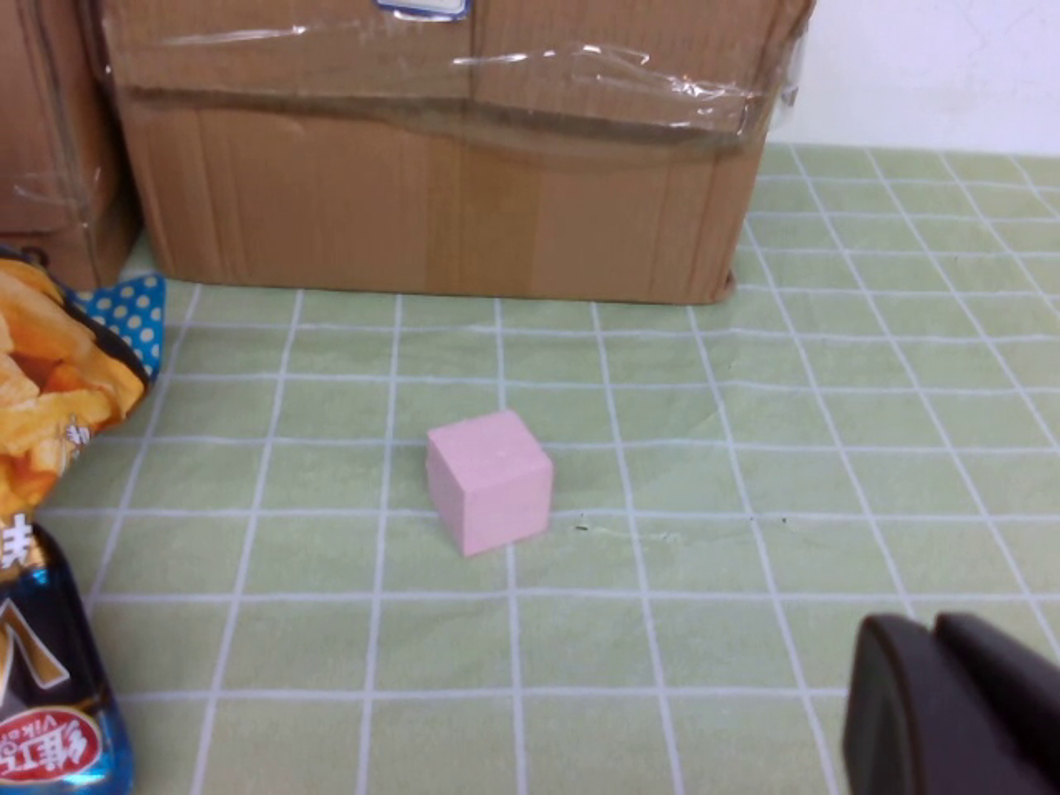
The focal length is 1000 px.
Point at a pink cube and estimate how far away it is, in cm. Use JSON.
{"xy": [487, 479], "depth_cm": 39.9}
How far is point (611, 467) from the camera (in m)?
0.470
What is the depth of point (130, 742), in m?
0.344
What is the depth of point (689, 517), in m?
0.448
